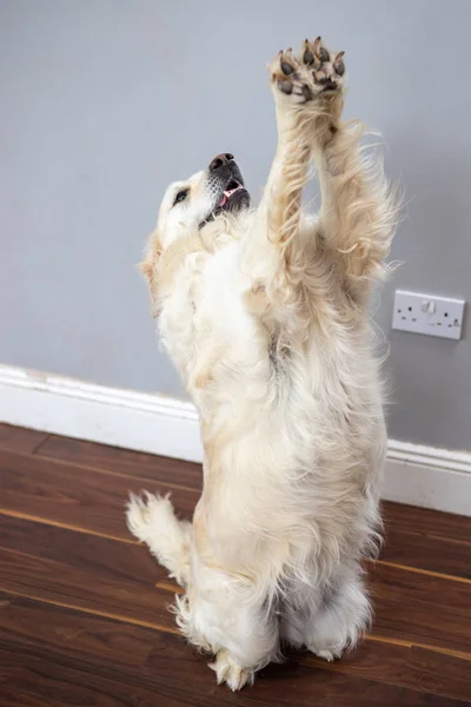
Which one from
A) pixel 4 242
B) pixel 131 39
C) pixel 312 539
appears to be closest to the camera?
pixel 312 539

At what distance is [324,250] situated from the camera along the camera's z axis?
1.45 metres

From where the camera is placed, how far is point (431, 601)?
1.93 meters

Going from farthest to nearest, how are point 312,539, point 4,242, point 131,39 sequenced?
point 4,242 > point 131,39 > point 312,539

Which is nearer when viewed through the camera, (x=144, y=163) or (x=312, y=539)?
(x=312, y=539)

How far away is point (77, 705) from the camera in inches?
66.6

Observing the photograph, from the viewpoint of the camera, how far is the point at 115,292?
225cm

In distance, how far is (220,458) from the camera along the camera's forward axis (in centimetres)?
160

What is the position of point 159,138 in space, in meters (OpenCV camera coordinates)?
(-0.18, -0.51, 2.00)

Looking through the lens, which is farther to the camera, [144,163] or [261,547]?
[144,163]

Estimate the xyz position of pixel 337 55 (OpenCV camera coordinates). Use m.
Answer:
(0.15, -0.44, 1.24)

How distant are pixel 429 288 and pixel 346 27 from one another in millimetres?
609

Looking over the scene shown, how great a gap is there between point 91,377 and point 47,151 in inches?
25.8

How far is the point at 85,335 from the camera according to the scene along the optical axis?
2.35m

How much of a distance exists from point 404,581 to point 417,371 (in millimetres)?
504

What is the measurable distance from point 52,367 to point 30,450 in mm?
255

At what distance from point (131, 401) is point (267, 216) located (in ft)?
3.81

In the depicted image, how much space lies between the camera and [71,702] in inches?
66.8

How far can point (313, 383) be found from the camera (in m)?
1.46

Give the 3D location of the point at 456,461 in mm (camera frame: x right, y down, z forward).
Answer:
(559, 273, 2115)

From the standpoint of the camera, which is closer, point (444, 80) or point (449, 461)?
point (444, 80)

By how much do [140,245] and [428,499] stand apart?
3.28ft

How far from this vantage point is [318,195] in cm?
186
